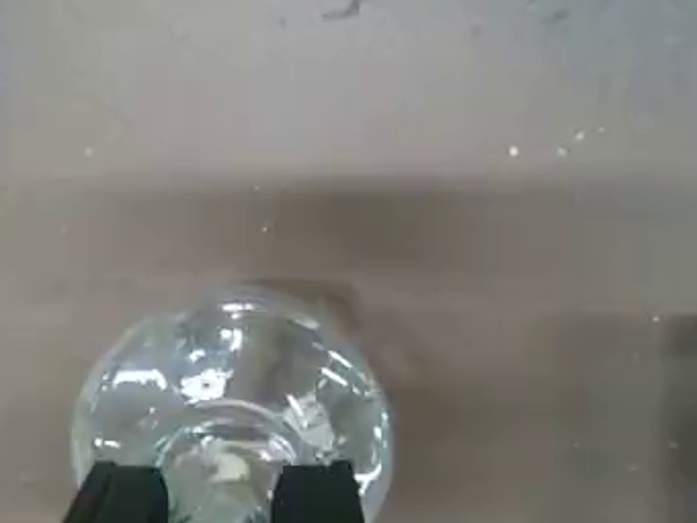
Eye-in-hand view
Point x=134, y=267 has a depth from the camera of 24.4cm.
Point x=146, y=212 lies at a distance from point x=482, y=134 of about 10.4cm.
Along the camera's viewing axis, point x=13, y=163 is 23.6cm out.
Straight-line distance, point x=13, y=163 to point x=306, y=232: 9.3cm.
